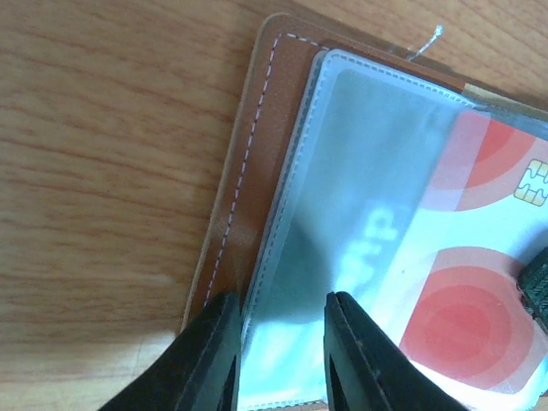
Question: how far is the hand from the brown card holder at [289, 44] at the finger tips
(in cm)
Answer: 6.4 centimetres

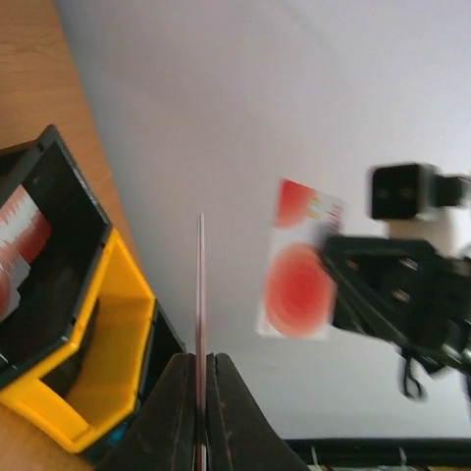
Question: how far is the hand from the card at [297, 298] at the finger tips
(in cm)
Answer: 13.0 centimetres

